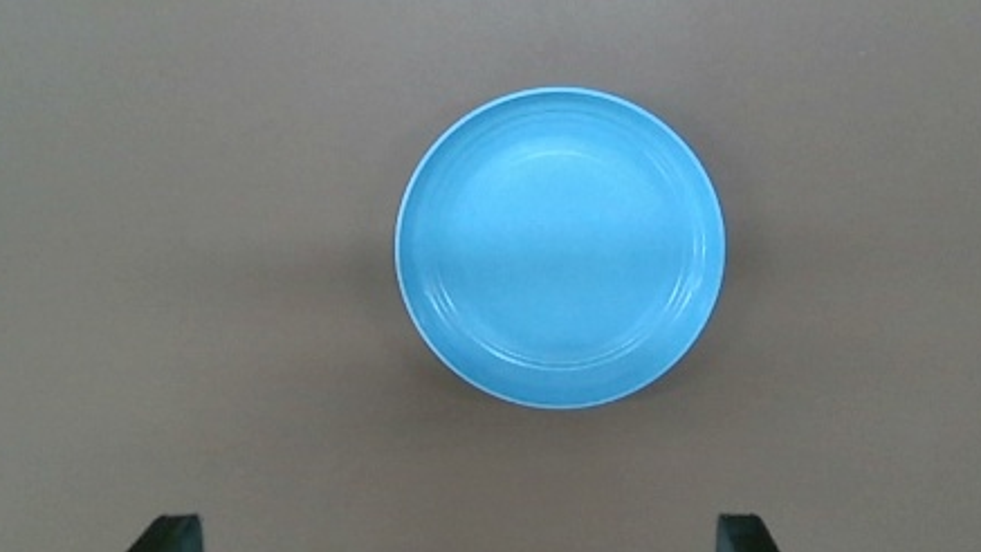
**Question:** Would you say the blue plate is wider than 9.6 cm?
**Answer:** yep

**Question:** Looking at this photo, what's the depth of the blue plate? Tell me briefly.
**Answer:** Measured from the camera, the blue plate is 53.7 cm away.

